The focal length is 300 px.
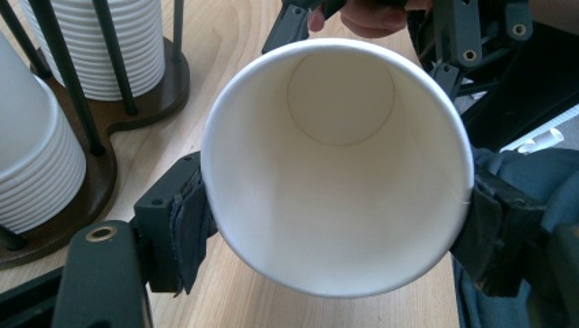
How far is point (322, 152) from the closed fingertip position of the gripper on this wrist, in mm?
25

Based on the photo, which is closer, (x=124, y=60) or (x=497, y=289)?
(x=497, y=289)

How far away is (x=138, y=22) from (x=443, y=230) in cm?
19.2

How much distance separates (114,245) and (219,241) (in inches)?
5.33

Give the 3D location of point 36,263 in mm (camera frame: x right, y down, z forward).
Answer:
(-136, 54, 158)

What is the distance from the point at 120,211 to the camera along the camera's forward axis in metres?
0.184

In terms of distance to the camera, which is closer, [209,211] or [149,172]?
[209,211]

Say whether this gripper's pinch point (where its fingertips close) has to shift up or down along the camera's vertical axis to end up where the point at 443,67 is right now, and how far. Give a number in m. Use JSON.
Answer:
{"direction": "up", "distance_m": 0.047}

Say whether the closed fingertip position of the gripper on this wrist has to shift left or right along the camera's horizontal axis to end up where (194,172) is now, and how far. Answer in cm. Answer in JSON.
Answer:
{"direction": "left", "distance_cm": 3.6}

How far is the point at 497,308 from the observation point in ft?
0.702

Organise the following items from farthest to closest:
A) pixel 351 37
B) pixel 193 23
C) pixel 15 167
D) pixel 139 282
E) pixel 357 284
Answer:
pixel 351 37
pixel 193 23
pixel 15 167
pixel 357 284
pixel 139 282

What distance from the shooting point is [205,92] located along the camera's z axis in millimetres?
254

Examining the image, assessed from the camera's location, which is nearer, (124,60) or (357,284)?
(357,284)

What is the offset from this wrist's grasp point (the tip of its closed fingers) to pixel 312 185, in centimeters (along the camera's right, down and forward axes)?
(-0.1, 0.2, 0.4)

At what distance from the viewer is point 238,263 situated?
0.616ft

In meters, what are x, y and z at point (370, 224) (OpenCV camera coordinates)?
(0.027, 0.020, 0.097)

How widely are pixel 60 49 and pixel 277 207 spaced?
4.57 inches

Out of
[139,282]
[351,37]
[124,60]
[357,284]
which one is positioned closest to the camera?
[139,282]

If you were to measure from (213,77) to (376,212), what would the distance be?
0.215m

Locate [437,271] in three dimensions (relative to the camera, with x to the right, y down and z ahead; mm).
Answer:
(115, 83, 226)

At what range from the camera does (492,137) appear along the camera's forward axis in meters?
0.404

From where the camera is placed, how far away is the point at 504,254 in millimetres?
67

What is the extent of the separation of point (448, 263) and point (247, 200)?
20.8 cm

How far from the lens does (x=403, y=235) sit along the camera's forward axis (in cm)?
8.7

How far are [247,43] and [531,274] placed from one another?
298mm

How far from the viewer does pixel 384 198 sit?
0.330ft

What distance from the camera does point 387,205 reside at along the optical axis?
98 mm
